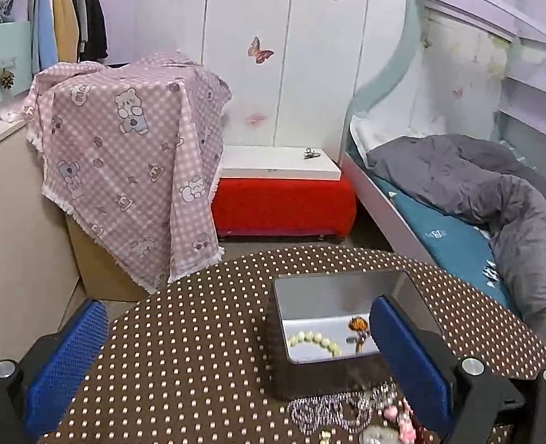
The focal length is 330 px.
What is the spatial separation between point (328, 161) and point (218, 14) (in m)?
0.881

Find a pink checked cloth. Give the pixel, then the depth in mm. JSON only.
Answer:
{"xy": [130, 154], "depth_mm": 854}

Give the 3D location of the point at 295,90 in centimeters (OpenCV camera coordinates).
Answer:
(12.2, -65.2, 155.1)

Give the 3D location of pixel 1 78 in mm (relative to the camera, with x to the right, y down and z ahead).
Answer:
(-742, -397, 613)

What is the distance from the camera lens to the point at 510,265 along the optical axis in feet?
2.665

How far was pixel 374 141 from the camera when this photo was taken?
1527 millimetres

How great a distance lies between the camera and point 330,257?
1.410ft

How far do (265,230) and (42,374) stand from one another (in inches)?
58.40

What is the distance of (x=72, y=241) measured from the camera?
100.1cm

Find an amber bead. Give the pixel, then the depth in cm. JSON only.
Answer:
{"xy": [358, 328], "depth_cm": 32.8}

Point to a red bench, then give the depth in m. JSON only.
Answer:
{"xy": [283, 207], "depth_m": 1.489}

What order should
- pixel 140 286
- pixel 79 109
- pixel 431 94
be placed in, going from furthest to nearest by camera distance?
pixel 431 94, pixel 140 286, pixel 79 109

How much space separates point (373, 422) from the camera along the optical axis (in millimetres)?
240

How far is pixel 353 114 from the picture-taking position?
5.336 feet

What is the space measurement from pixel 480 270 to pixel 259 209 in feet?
3.132

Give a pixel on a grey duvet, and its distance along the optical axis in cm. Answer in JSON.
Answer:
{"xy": [503, 209], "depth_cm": 98.4}

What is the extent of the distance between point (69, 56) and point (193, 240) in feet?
2.549

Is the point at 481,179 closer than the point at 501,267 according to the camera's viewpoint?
No

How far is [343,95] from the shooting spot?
1599 mm

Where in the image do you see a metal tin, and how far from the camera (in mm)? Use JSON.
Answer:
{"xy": [292, 299], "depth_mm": 312}

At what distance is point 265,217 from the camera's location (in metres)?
1.501

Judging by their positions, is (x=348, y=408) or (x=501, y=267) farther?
(x=501, y=267)

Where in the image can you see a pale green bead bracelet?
(314, 341)
